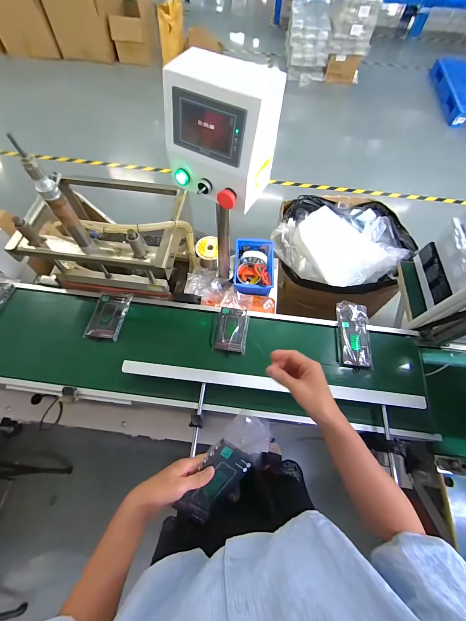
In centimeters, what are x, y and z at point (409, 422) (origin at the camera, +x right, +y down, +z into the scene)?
(46.3, 29.5, 70.1)

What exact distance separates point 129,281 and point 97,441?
977 mm

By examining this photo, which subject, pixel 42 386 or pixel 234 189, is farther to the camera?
pixel 42 386

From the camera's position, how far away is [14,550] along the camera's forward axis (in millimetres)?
1056

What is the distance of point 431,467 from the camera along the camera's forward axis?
2.398ft

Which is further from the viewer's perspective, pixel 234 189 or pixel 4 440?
pixel 4 440

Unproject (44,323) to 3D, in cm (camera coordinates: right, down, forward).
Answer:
(-54.4, 3.8, 76.9)

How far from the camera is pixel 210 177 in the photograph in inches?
20.68

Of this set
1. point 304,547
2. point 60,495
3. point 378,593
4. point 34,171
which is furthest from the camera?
point 60,495

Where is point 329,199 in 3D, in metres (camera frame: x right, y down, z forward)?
(0.471, -0.545, 1.304)

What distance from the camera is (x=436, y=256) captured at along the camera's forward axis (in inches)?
33.44

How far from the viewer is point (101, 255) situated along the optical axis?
0.657m

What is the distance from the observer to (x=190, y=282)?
0.897 m

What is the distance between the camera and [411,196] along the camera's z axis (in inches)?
82.12

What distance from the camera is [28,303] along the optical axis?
79.1 centimetres

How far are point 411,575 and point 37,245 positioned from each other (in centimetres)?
87.7

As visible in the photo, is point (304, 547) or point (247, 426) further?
point (247, 426)

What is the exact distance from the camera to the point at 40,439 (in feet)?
4.108

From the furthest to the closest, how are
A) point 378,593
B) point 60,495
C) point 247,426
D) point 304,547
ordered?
point 60,495
point 247,426
point 304,547
point 378,593

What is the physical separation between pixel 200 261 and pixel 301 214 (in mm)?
672

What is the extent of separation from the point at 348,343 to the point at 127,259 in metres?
0.626

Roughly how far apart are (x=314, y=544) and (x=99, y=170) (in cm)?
247.6

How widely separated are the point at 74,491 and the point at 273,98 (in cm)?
159.1
